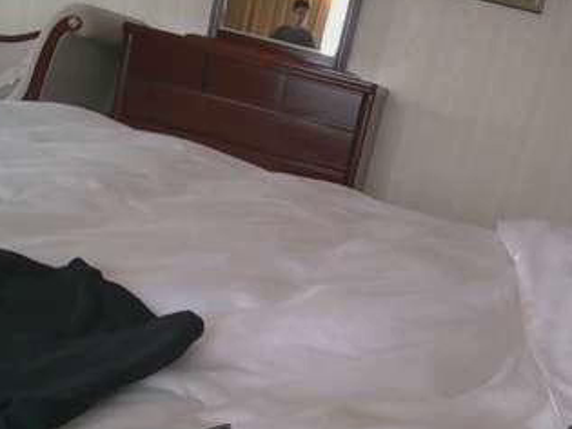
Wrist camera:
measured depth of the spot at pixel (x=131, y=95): 132.5 in
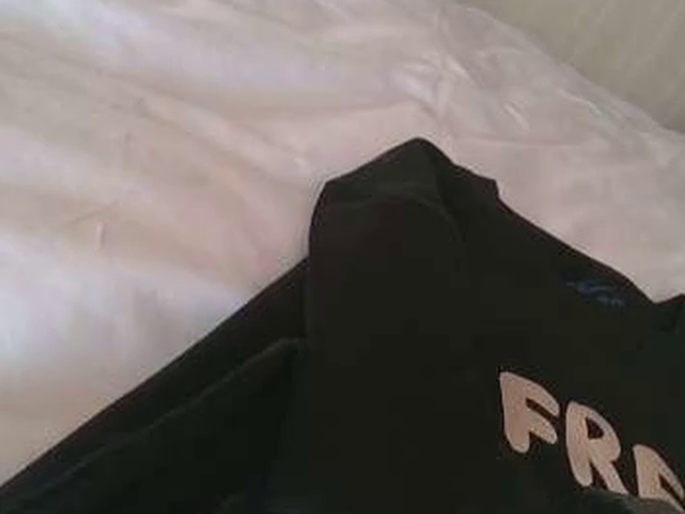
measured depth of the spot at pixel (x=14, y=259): 9.0 in
